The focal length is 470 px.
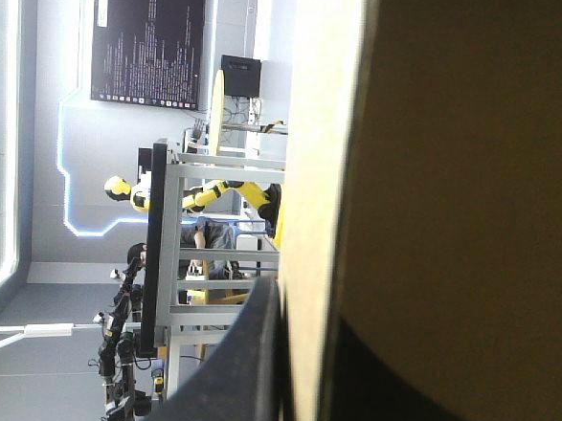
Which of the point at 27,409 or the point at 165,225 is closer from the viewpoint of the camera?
the point at 165,225

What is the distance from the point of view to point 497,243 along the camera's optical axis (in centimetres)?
8.4

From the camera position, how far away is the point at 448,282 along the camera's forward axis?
85 millimetres

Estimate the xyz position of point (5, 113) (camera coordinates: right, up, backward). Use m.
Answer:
(-2.373, 0.841, -4.091)

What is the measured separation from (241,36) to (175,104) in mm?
893

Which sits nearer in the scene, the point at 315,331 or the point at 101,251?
the point at 315,331

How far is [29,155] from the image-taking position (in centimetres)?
436.6

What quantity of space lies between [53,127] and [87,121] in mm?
320

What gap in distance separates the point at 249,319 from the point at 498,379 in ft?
0.157

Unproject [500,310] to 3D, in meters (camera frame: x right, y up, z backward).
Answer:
(0.039, -0.018, -0.087)

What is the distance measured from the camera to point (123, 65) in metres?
4.251

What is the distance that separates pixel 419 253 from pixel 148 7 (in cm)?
464.7

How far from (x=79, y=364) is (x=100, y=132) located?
2082 mm

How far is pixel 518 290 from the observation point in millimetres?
86

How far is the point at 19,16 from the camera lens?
401.6cm

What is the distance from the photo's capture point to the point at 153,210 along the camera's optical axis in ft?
4.466

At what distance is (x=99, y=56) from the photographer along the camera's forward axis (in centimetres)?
420.9

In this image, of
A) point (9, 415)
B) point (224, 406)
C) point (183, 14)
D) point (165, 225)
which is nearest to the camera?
point (224, 406)

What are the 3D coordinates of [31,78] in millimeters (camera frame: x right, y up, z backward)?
(-2245, 1188, -4251)

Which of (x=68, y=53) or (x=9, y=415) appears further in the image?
(x=68, y=53)

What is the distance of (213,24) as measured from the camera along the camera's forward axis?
4.337m

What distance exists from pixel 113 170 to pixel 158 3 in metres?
1.595

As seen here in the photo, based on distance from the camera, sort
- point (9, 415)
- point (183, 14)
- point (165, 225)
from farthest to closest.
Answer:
1. point (183, 14)
2. point (9, 415)
3. point (165, 225)
